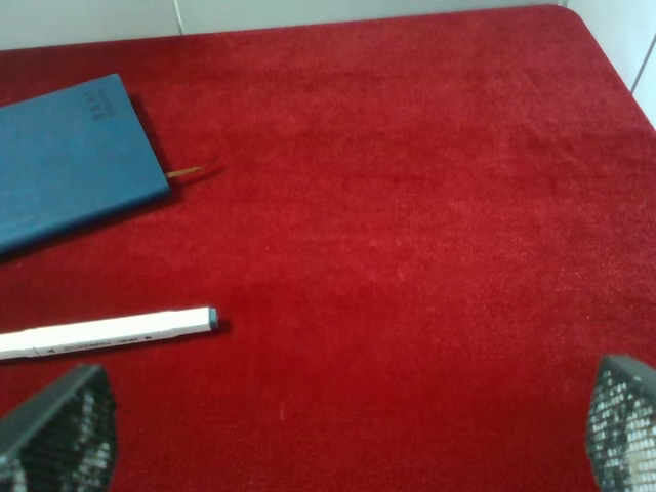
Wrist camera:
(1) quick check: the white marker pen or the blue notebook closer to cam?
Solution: The white marker pen
